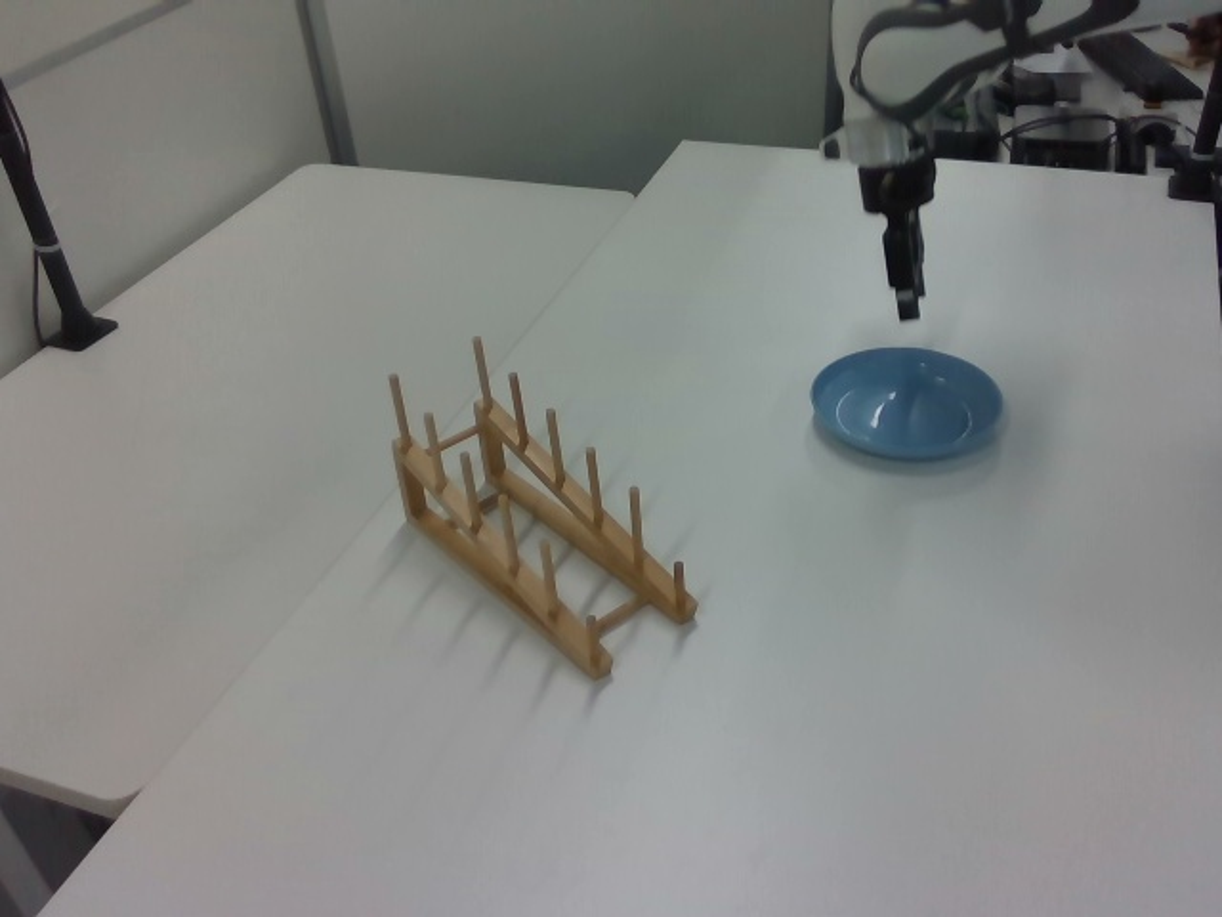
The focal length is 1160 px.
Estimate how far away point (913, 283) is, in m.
1.223
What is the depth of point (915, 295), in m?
1.253
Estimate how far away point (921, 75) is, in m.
1.048
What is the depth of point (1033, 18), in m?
0.981
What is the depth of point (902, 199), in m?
1.223
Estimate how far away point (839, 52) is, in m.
1.189
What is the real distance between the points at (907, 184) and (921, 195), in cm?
2.1
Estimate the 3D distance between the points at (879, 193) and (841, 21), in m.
0.178
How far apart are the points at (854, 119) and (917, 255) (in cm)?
15.8
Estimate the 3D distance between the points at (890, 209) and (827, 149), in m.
0.109
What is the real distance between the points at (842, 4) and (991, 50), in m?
0.208
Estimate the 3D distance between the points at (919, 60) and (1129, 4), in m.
0.175
